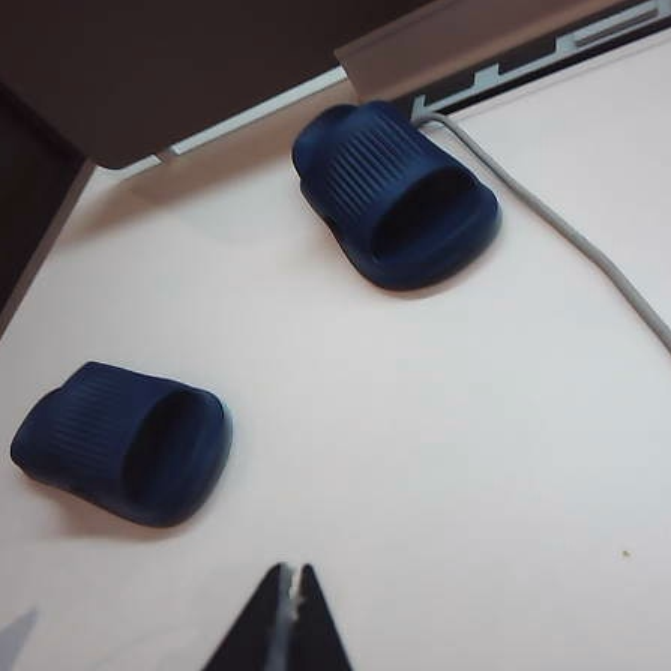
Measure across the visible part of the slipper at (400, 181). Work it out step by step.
Real size: about 10.7 cm
Edges: (340, 243), (436, 146)
Size in the image = sqrt((436 - 340)^2 + (243 - 146)^2) = 136 px
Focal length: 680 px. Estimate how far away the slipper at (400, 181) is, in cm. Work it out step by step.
Depth = focal length * real size / size in the image = 680 * 10.7 / 136 = 53.5 cm
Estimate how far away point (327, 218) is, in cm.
56.6
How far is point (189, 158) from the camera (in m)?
0.894
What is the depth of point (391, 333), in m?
0.495
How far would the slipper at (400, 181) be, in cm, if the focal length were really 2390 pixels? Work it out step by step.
Depth = focal length * real size / size in the image = 2390 * 10.7 / 136 = 188.0 cm
